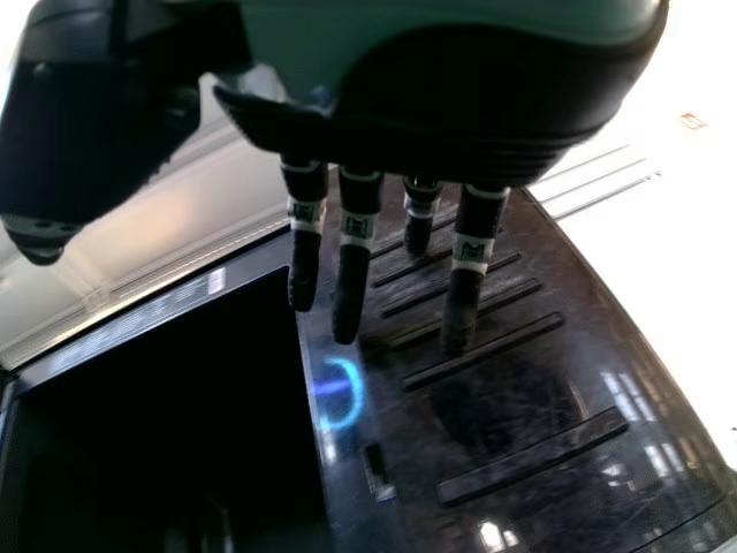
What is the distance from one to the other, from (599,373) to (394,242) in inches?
4.23

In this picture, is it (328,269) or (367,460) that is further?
(328,269)

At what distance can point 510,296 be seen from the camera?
160mm

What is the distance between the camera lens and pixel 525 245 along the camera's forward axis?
172 millimetres

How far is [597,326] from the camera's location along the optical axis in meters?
0.140

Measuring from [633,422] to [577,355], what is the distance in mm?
30

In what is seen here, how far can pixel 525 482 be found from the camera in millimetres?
117

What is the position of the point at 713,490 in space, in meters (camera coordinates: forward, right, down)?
(0.094, 0.090, 0.063)

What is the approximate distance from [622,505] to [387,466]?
75mm

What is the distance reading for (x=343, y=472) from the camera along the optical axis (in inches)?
5.43

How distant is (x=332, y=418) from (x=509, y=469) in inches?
2.63

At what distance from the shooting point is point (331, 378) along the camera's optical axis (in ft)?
0.538

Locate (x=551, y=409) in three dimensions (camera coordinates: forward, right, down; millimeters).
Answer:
(129, 48, 44)

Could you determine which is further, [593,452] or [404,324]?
[404,324]

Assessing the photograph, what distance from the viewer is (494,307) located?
159 millimetres

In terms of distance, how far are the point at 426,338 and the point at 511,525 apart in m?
0.074

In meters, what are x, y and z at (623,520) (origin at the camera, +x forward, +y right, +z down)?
(0.100, 0.063, 0.070)

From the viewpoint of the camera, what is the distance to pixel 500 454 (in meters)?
0.125

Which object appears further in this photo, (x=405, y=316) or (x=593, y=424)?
(x=405, y=316)

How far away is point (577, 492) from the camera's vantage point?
11.0 centimetres

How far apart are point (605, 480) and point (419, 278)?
4.17 inches
